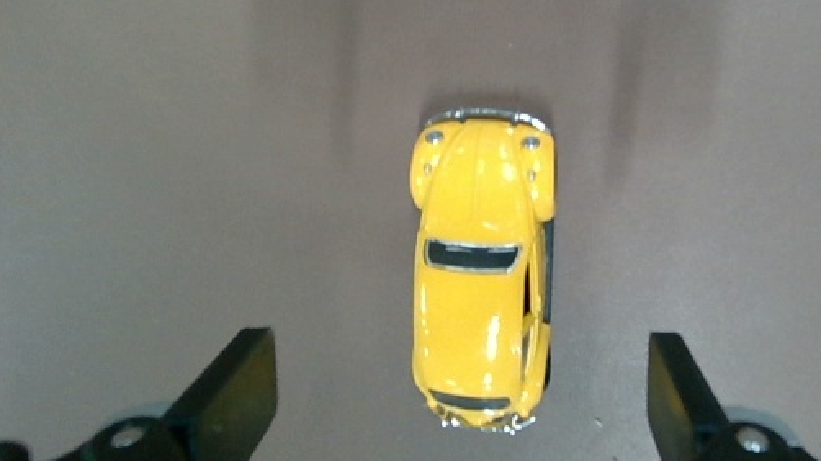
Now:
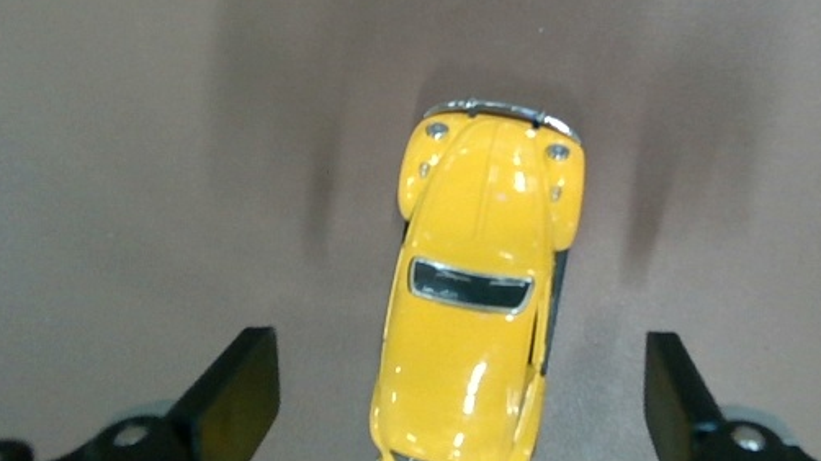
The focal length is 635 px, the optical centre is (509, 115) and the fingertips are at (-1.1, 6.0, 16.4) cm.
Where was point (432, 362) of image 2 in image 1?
[451, 319]
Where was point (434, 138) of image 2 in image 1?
[433, 143]
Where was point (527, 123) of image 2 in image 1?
[506, 122]
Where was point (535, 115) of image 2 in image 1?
[512, 115]
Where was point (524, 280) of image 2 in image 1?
[514, 247]
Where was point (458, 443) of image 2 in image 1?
[488, 382]
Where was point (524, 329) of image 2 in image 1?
[517, 285]
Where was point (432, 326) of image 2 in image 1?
[447, 289]
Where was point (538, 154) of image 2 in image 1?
[516, 146]
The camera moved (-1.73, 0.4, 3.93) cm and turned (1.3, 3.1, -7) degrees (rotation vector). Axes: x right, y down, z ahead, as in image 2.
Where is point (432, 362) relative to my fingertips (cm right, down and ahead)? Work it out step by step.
In image 1: (451, 319)
Lens distortion: small
With the camera's turn undone = (451, 319) rotated by (-1.3, -3.1, 7) degrees = (390, 326)
Parallax in x = 390 - 432 = -42 px
Pixels from centre = 390 - 509 = -119 px
Depth = (focal length × move right - pixels from centre × move ahead) / parallax = (635 × (-1.73) - (-119) × 3.93) / (-42) = (-1098.55 - (-467.67)) / (-42) = -630.88 / (-42) = 15.0 cm
Right of the camera = (x - centre x) × depth / focal length = (432 - 509) × 15.0 / 635 = -1.8 cm
Down from the camera = (y - centre y) × depth / focal length = (362 - 115) × 15.0 / 635 = 5.8 cm
From the fingertips = (right, down, depth) - fingertips = (-1.8, 5.8, 15.0) - (-1.1, 6.0, 16.4) = (-0.7, -0.2, -1.4) cm
Between the fingers? yes
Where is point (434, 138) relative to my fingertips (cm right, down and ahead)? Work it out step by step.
In image 1: (433, 143)
Lens distortion: small
With the camera's turn undone = (433, 143) rotated by (-1.3, -3.1, 7) degrees = (394, 146)
Parallax in x = 394 - 434 = -40 px
Pixels from centre = 394 - 509 = -115 px
Depth = (focal length × move right - pixels from centre × move ahead) / parallax = (635 × (-1.73) - (-115) × 3.93) / (-40) = (-1098.55 - (-451.95)) / (-40) = -646.6 / (-40) = 16.2 cm
Right of the camera = (x - centre x) × depth / focal length = (434 - 509) × 16.2 / 635 = -1.9 cm
Down from the camera = (y - centre y) × depth / focal length = (138 - 115) × 16.2 / 635 = 0.6 cm
From the fingertips = (right, down, depth) - fingertips = (-1.9, 0.6, 16.2) - (-1.1, 6.0, 16.4) = (-0.8, -5.4, -0.2) cm
Between the fingers? no
